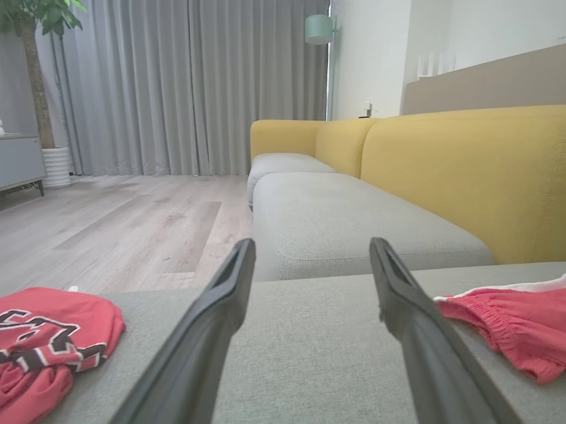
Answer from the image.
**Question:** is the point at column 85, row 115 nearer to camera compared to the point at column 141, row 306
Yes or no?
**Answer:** No.

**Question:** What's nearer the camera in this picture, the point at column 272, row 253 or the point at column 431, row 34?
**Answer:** The point at column 272, row 253.

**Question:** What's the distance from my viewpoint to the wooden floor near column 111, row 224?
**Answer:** 1876 mm.

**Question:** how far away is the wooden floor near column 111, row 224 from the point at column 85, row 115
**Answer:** 2305 mm.

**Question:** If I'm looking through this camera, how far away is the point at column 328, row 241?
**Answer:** 645 mm.

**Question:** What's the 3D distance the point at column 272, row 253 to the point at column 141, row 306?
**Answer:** 327 mm.

